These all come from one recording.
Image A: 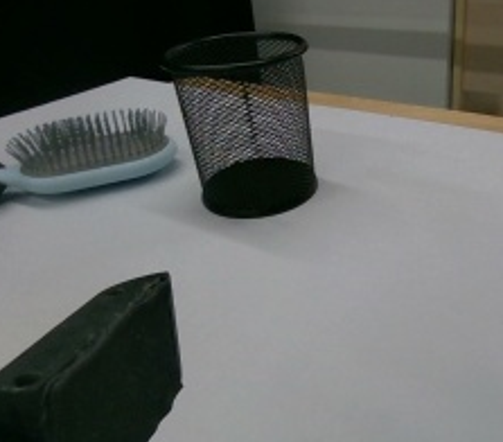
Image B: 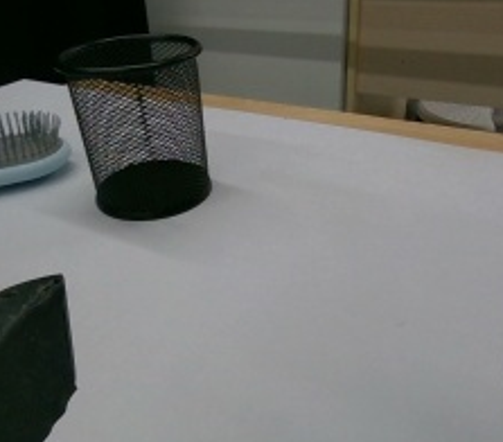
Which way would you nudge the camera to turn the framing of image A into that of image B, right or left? Right
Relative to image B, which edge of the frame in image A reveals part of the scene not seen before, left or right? Left
